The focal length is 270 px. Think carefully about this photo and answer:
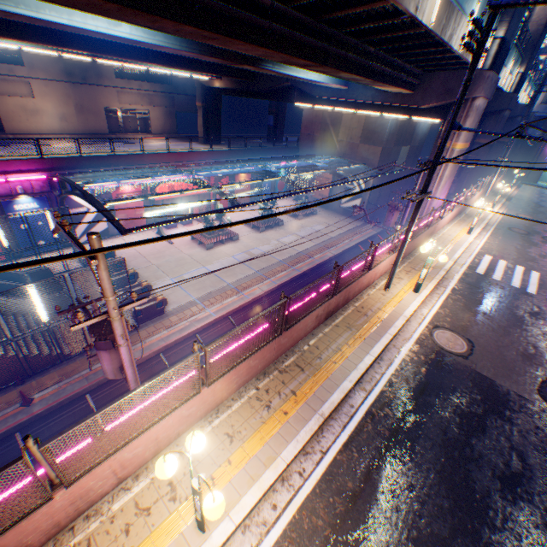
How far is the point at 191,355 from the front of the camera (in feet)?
16.1

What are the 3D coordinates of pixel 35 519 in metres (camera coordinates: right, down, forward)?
(-3.45, 3.56, 3.96)

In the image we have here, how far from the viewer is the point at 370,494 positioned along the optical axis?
5520mm

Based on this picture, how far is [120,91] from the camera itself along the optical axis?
126 feet

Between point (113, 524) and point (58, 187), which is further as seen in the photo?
point (58, 187)

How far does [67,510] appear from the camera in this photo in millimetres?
4367

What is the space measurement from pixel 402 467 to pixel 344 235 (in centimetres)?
2796

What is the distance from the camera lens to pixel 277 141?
158ft

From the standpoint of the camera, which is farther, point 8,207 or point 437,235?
point 8,207

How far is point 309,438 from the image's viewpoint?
6.24 m

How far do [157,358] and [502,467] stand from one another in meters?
15.1

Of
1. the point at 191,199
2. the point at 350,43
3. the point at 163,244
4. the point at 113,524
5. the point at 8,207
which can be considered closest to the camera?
the point at 113,524

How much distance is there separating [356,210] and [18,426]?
22659 millimetres

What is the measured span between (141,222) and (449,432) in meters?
28.1

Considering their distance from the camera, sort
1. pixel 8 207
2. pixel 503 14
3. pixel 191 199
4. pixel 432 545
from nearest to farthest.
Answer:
pixel 432 545
pixel 503 14
pixel 8 207
pixel 191 199

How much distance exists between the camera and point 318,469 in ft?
19.0

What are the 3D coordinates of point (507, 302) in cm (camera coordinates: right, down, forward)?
(1038, 131, 1215)

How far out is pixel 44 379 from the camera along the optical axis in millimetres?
13102

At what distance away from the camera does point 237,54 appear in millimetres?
14695

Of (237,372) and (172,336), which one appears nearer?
(237,372)

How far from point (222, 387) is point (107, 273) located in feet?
11.4

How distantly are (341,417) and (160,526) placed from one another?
14.1ft

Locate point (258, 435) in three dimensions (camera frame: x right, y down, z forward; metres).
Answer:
(-0.33, 3.59, 6.05)
